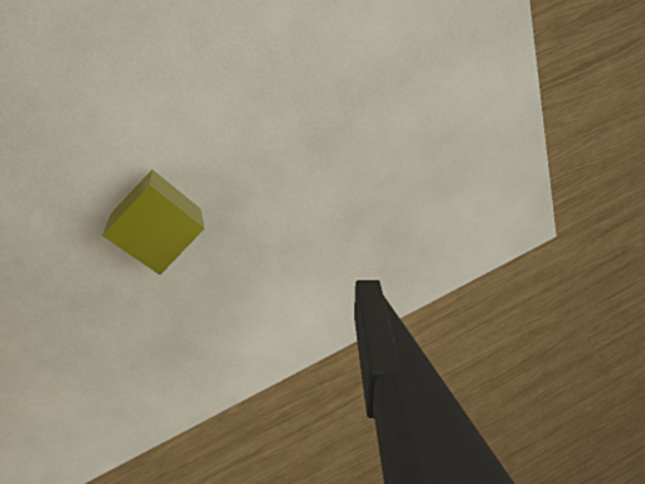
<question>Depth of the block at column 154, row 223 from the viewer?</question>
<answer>Somewhere near 5.3 inches.</answer>
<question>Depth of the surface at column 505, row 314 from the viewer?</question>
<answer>Somewhere near 53.4 inches.</answer>
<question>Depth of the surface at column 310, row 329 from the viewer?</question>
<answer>Somewhere near 7.6 inches.</answer>
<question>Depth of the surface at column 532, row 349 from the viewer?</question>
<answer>Somewhere near 57.3 inches.</answer>
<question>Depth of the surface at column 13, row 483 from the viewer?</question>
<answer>Somewhere near 7.0 inches.</answer>
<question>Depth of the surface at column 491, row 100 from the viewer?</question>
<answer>Somewhere near 7.0 inches.</answer>
